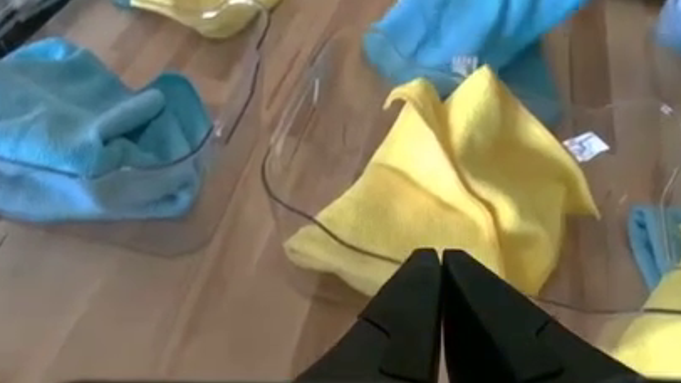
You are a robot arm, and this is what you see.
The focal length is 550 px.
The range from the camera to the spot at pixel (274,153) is 44.5cm.
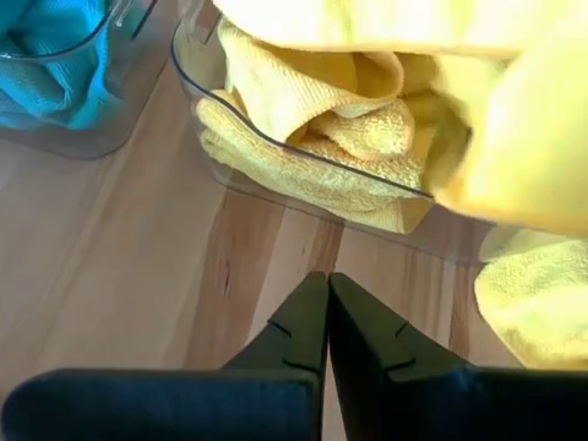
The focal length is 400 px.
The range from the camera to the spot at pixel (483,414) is 3.6cm.
